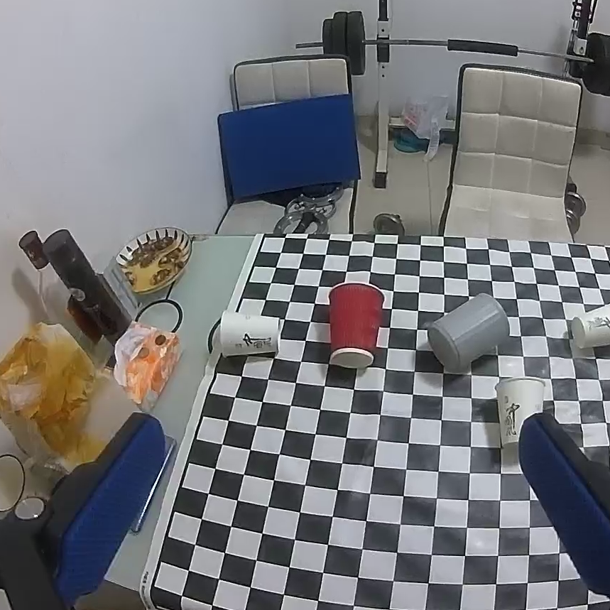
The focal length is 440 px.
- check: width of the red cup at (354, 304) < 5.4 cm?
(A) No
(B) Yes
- A
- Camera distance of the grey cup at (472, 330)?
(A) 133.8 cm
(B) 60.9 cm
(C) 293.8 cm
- B
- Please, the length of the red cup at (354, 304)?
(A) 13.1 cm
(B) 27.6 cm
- A
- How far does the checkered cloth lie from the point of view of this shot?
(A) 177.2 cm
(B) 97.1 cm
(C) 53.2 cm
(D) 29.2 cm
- C
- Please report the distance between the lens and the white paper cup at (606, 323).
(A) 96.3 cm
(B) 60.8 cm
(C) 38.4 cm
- B
